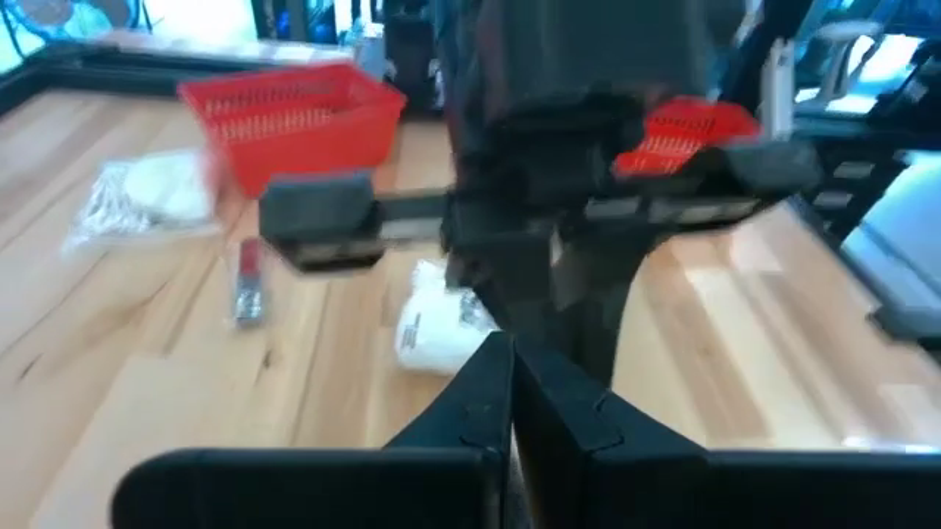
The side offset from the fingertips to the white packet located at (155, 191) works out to 24 cm to the left.
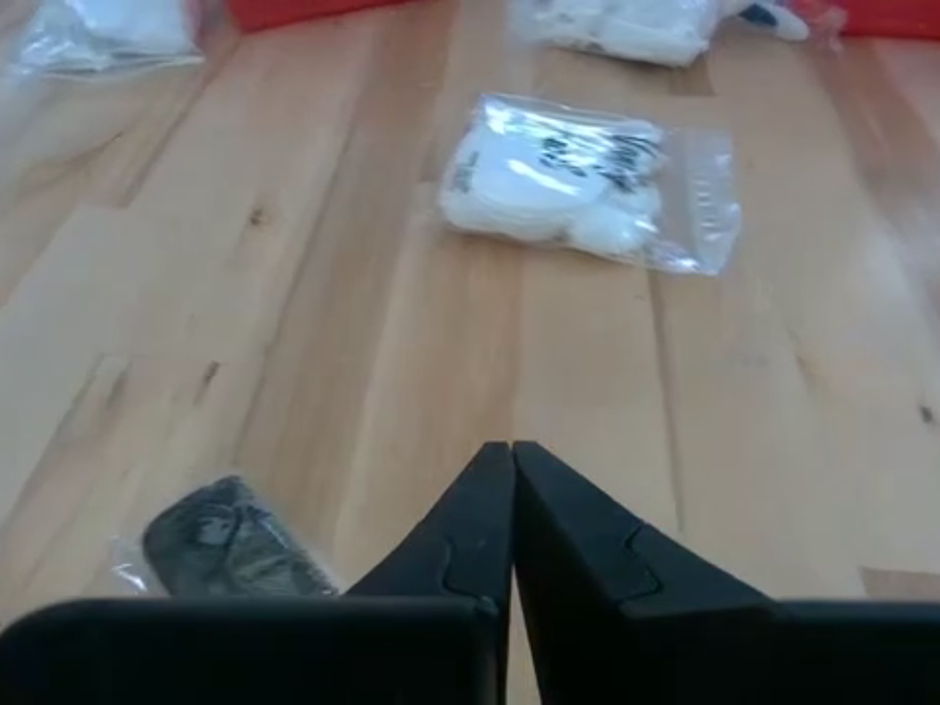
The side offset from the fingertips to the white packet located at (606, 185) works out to 4 cm to the right.
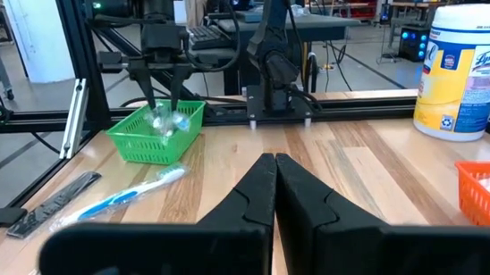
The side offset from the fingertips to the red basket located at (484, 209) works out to 23 cm to the right.
